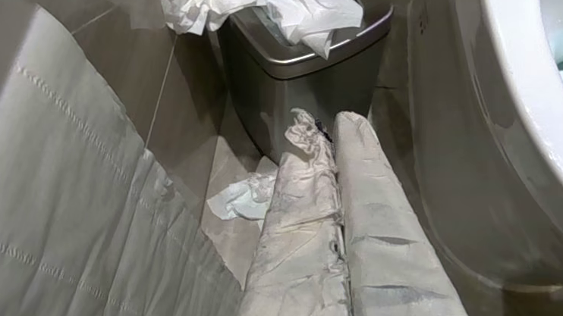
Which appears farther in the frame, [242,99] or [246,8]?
[242,99]

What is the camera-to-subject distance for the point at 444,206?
78.4 centimetres

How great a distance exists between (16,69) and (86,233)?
7.8cm

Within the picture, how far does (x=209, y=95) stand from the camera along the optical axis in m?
0.78

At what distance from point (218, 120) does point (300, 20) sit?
295mm

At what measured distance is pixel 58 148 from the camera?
17.8 cm

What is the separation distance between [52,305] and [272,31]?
0.46 metres

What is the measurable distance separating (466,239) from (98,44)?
0.59 metres

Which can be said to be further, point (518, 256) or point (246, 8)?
point (518, 256)

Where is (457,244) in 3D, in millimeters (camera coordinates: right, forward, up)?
(277, 781, -137)

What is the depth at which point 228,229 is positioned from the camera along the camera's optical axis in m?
0.77

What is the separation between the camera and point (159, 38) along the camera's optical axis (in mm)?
561

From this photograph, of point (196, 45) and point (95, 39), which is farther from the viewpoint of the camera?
point (196, 45)

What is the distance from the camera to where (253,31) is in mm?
586

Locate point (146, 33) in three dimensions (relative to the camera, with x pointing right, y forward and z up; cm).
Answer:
(-14.4, 52.8, 13.2)

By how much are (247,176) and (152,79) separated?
29.1 centimetres

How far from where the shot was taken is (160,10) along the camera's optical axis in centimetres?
55.8

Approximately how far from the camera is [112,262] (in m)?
0.24

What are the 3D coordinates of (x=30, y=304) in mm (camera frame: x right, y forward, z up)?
(-89, 174, -52)

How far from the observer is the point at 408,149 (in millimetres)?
896

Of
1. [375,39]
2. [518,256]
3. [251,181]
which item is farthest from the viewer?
[251,181]

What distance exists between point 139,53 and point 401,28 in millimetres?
647

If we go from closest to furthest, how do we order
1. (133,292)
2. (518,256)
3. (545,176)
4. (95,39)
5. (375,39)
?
1. (133,292)
2. (545,176)
3. (95,39)
4. (375,39)
5. (518,256)
